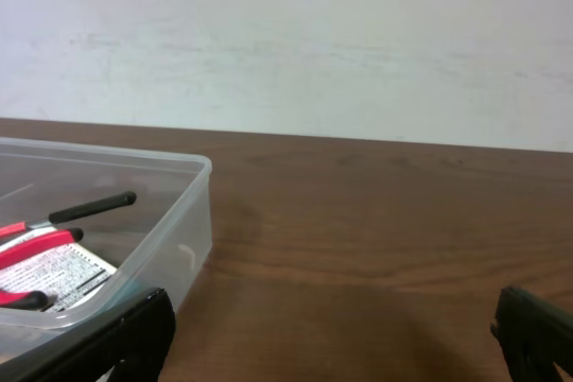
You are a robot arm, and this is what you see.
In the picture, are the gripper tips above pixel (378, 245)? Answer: No.
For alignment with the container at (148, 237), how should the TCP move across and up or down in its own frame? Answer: Left 0.119 metres; down 0.051 metres.
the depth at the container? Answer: 0.225 metres.
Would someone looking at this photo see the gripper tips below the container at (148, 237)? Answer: Yes.
